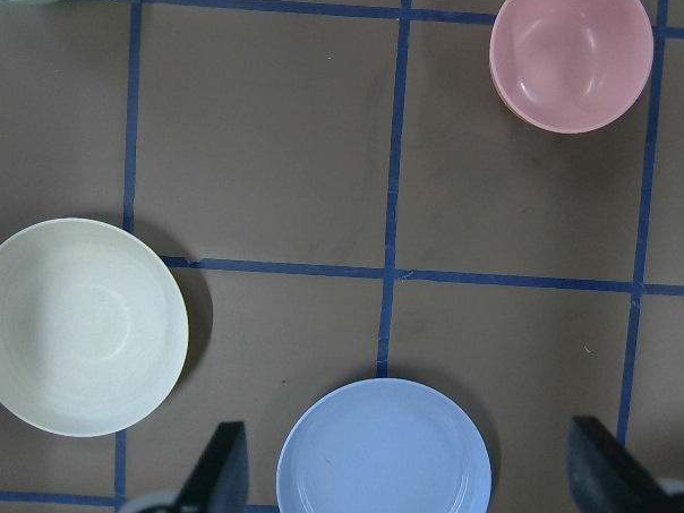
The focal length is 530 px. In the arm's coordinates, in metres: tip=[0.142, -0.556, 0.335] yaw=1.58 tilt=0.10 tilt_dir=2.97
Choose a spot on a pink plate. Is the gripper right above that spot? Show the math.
Pink plate: at (572, 43)
Going straight down, the gripper lands at: (372, 297)
Error right in the picture ≈ 0.186 m
Error up in the picture ≈ 0.230 m
Picture right, in the arm's axes = (cos(yaw), sin(yaw)) = (cos(1.58), sin(1.58)) = (-0.009, 1.000)
Picture up, in the arm's axes = (-sin(yaw), cos(yaw)) = (-1.000, -0.009)
Move = error right × picture right + error up × picture up = 0.186 × (-0.009, 1.000) + 0.230 × (-1.000, -0.009) = (-0.232, 0.184) m
New position = tip + move = (0.142, -0.556) + (-0.232, 0.184) = (-0.090, -0.372) m
Distance to move = √((-0.232)² + 0.184²) = 0.296 m
Lined up (within 0.02 m)? 0.296 ≥ 0.02, so no
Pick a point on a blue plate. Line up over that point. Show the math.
Blue plate: at (383, 445)
Going straight down, the gripper lands at: (372, 297)
Error right in the picture ≈ 0.007 m
Error up in the picture ≈ -0.144 m
Picture right, in the arm's axes = (cos(yaw), sin(yaw)) = (cos(1.58), sin(1.58)) = (-0.009, 1.000)
Picture up, in the arm's axes = (-sin(yaw), cos(yaw)) = (-1.000, -0.009)
Move = error right × picture right + error up × picture up = 0.007 × (-0.009, 1.000) + (-0.144) × (-1.000, -0.009) = (0.144, 0.008) m
New position = tip + move = (0.142, -0.556) + (0.144, 0.008) = (0.286, -0.548) m
Distance to move = √(0.144² + 0.008²) = 0.144 m
Lined up before the move (within 0.02 m)? 0.144 ≥ 0.02, so no
